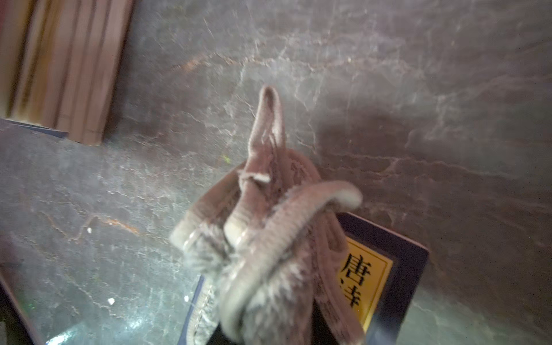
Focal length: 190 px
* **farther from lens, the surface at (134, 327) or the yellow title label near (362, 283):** the surface at (134, 327)
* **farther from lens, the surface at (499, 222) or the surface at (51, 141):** the surface at (51, 141)
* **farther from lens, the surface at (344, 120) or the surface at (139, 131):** the surface at (139, 131)
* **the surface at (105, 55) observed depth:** 213 mm
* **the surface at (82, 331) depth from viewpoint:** 219 mm
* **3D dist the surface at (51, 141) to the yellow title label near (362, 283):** 410 mm
